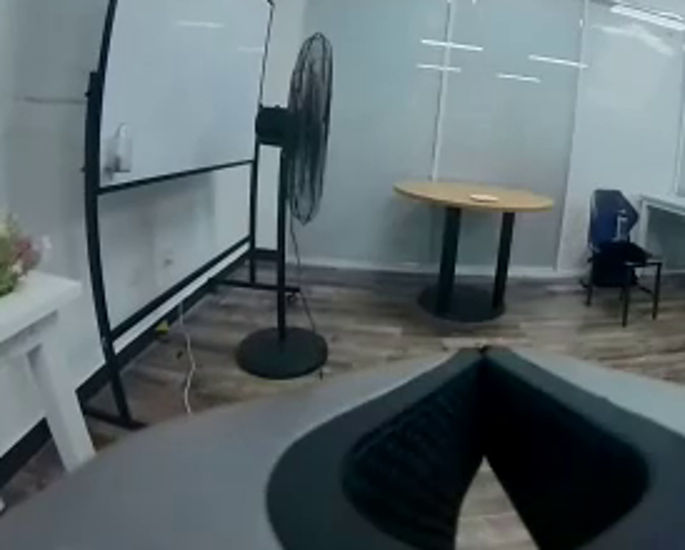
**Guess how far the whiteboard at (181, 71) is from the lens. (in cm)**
132 centimeters from the camera.

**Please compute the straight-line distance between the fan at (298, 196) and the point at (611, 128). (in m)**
I get 2.59 meters.

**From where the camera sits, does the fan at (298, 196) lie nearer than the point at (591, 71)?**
Yes

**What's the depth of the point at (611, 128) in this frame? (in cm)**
I'd say 238 centimeters.

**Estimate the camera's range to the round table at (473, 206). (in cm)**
Somewhere near 180 centimeters.

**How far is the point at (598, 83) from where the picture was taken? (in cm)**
Approximately 227 centimeters.

